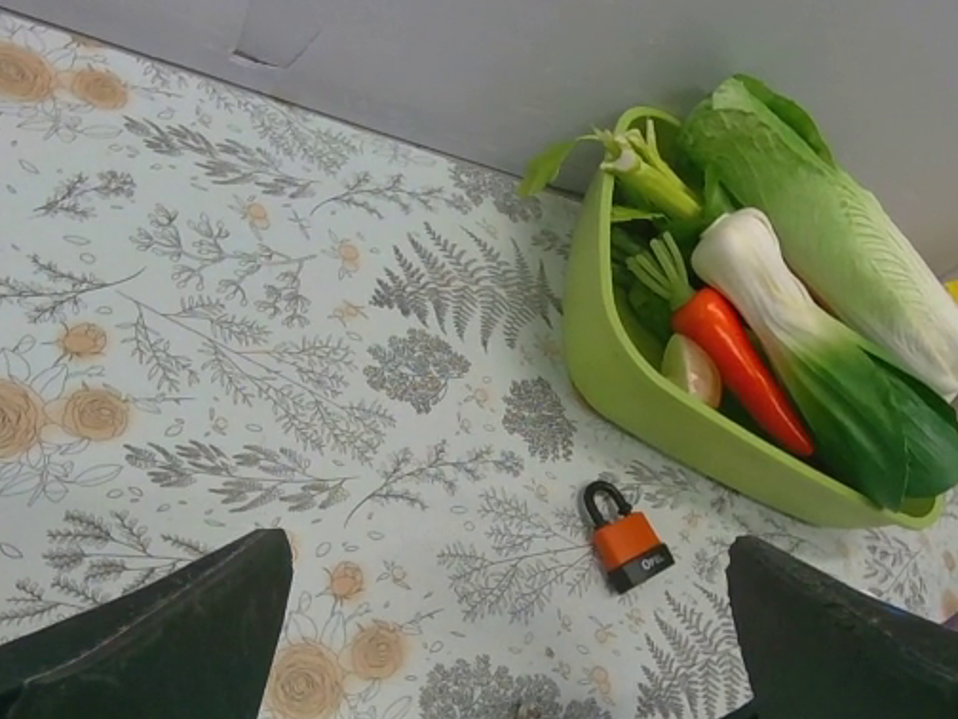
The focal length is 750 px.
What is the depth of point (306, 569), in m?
0.38
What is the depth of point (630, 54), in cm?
52.3
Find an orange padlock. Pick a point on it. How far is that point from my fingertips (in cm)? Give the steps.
Where the fingertips would meet: at (506, 549), depth ≈ 14.9 cm
Orange padlock: at (626, 544), depth ≈ 46.9 cm
Forward = object depth - fingertip depth = 46.9 - 14.9 = 32.0 cm
Right of the fingertips ≈ 7.2 cm
Down from the fingertips ≈ 3.6 cm
Total distance = √(forward² + right² + down²) = √(32.0² + 7.2² + 3.6²) = 33.0 cm
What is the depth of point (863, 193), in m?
0.55
